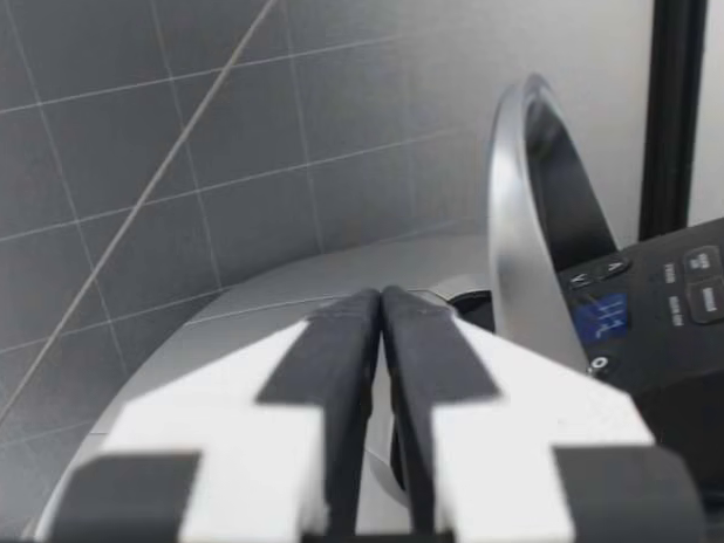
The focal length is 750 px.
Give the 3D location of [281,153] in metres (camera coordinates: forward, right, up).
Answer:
(0.330, -0.035, 0.052)

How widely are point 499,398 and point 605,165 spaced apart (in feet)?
1.153

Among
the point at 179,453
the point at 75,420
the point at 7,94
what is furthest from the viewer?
the point at 75,420

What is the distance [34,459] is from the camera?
1.138ft

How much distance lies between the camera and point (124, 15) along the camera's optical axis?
283 mm

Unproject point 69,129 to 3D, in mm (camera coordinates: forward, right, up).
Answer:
(293, -113, 55)

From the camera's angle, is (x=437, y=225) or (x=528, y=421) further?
(x=437, y=225)

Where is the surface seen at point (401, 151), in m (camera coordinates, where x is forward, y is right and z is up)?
(0.351, 0.018, 0.057)

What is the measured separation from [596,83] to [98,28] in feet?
0.766

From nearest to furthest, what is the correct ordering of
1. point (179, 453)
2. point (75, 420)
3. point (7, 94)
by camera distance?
point (179, 453) → point (7, 94) → point (75, 420)

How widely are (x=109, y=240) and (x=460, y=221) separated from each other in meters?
0.170

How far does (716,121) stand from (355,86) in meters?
0.206

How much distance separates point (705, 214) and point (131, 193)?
31.1cm

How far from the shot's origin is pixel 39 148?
292mm

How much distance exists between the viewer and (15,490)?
1.147 ft

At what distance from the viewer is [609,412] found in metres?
0.066

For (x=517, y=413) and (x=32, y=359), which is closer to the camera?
(x=517, y=413)

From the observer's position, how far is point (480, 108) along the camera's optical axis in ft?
1.169

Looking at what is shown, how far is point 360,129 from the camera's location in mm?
339

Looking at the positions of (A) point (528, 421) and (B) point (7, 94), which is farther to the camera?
(B) point (7, 94)

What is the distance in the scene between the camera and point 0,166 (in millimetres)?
290

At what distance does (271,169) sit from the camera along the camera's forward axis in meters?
0.331

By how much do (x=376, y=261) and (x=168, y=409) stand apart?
26.2cm
